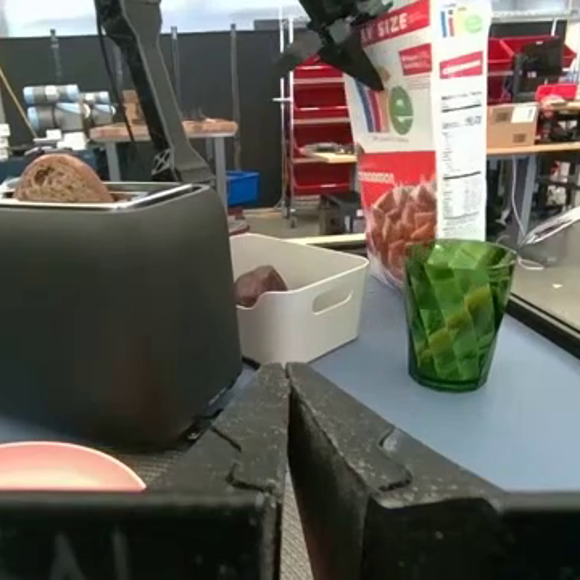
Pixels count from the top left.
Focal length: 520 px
### Is less or more of the box at <419, 120> found on the photo's left half than on its right half?
Less

### In a list sorted by decreasing x-coordinate, would an object exactly at the image centre come before or after the green cup?
After

### Scanning sideways across the image, starting from which edge, right or left, would the green cup turn up sooner?
Right

